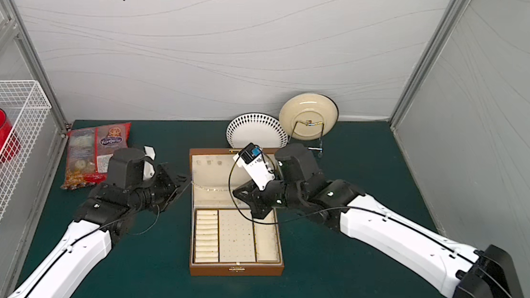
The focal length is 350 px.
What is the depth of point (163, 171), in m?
0.706
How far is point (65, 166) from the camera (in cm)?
108.5
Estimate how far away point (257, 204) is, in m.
0.703
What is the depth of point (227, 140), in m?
1.143
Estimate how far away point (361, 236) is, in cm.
55.6
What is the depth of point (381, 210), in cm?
54.7
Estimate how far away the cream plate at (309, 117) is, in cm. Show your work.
Edges: (279, 117), (339, 117)
Real size: about 18.1 cm
Size in pixels = 339 - 279 = 60 px
Depth = focal length * real size / size in pixels = 350 * 18.1 / 60 = 105.6 cm
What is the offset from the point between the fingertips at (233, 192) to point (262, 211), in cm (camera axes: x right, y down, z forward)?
5.5, 2.8, -8.8
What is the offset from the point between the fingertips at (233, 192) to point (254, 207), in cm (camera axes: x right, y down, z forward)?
3.7, 1.8, -10.1
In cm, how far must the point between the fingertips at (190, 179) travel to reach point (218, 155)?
12.1
